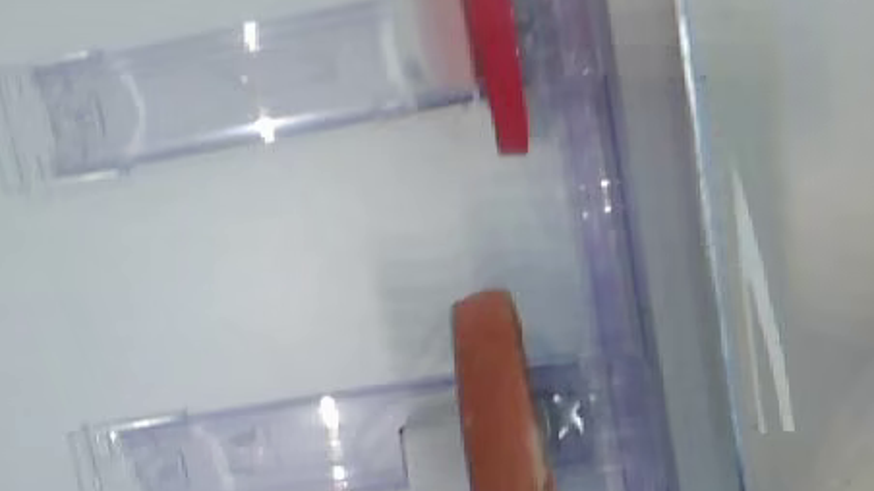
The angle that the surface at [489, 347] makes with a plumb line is 30°.
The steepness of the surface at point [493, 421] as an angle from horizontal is 27°.
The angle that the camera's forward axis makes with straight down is 4°.
